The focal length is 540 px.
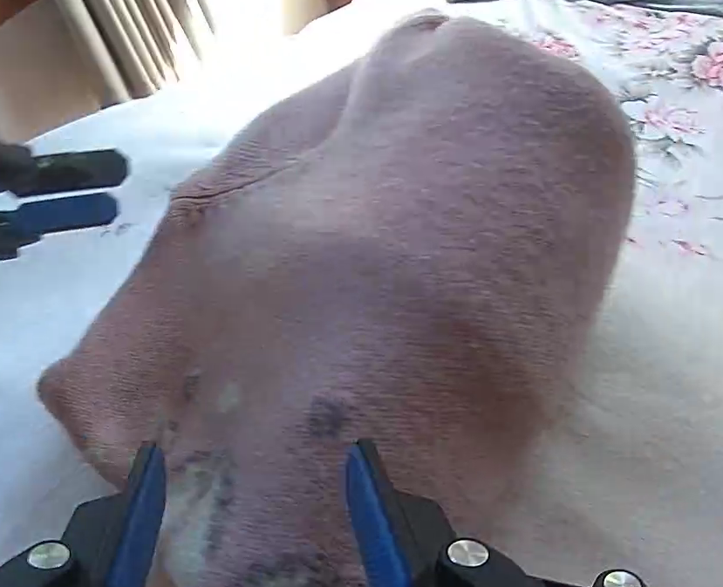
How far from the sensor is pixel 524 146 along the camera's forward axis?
0.184 metres

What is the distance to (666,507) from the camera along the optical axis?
17.9cm

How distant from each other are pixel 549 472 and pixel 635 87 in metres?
0.683

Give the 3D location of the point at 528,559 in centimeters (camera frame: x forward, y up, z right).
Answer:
(17.7, -9.7, 6.7)

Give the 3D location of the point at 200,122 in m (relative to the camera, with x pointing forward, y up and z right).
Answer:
(0.568, 0.197, -0.178)

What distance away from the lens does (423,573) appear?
77mm

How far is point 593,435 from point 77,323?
0.321 meters

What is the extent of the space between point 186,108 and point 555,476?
58.9 cm

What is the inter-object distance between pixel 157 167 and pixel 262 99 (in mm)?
226

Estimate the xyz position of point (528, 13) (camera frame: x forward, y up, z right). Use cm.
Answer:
(80.4, 47.5, 30.8)

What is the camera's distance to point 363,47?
0.772 m

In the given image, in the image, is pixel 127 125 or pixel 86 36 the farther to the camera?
pixel 86 36

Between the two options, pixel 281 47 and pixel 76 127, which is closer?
pixel 76 127

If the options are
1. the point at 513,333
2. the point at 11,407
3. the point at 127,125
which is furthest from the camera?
the point at 127,125

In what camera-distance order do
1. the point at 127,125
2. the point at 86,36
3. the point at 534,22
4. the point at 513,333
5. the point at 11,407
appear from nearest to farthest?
1. the point at 513,333
2. the point at 11,407
3. the point at 127,125
4. the point at 534,22
5. the point at 86,36

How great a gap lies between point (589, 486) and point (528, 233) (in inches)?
4.06

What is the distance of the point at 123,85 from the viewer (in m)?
1.032

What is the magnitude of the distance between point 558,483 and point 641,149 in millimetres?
531

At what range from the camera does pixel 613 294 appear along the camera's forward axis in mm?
259

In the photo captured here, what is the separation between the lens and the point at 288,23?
1580 millimetres

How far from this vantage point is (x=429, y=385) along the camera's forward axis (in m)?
0.161

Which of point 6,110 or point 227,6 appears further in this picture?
point 227,6

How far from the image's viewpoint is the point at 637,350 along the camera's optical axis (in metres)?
0.233
